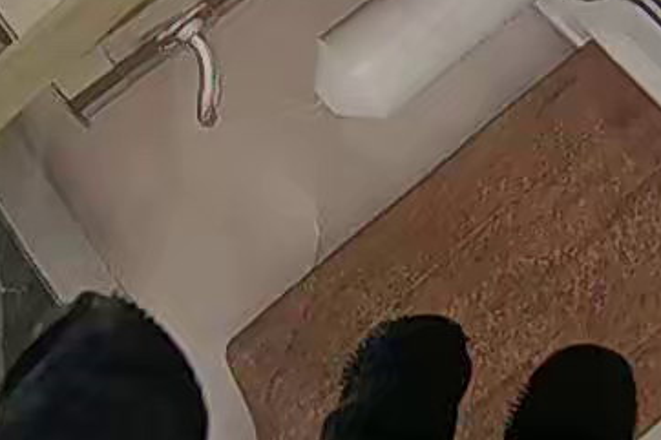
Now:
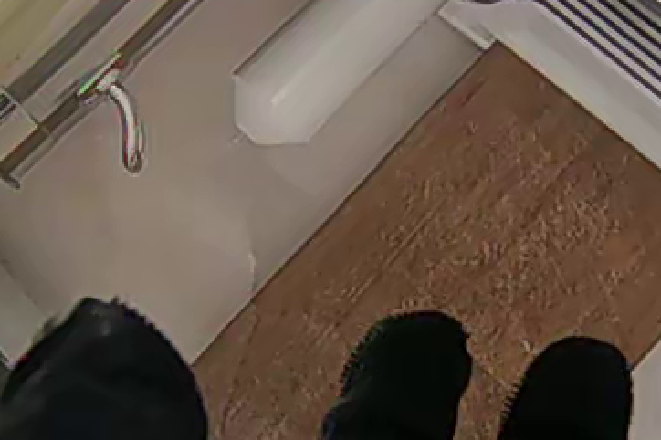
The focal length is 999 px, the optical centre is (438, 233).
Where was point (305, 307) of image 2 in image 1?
[365, 285]
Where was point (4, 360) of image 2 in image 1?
[49, 305]
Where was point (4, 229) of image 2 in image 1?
[69, 165]
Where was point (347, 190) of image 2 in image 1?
[421, 172]
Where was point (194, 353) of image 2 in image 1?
[247, 316]
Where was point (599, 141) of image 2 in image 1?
out of view
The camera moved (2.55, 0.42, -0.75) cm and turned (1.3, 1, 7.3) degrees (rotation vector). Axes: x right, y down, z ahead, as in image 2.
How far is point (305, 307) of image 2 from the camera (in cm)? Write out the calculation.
Same point in image 1: (365, 285)
Lens distortion: small
Corrected for the turn = (365, 285) rotated by (-1.3, -1, -7.3) degrees = (356, 318)
Disparity in x = 356 − 305 = 51 px
Pixels from centre = 356 − 438 = -82 px
Depth = (focal length × move right − pixels from centre × move ahead) / disparity = (999 × 2.55 − (-82) × (-0.75)) / 51 = (2547.45 − 61.5) / 51 = 2485.95 / 51 = 48.7 cm
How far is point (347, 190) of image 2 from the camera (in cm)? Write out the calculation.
Same point in image 1: (421, 172)
Lens distortion: small
Corrected for the turn = (421, 172) rotated by (-1.3, -1, -7.3) degrees = (397, 198)
Disparity in x = 397 − 347 = 50 px
Pixels from centre = 397 − 438 = -41 px
Depth = (focal length × move right − pixels from centre × move ahead) / disparity = (999 × 2.55 − (-41) × (-0.75)) / 50 = (2547.45 − 30.75) / 50 = 2516.7 / 50 = 50.3 cm
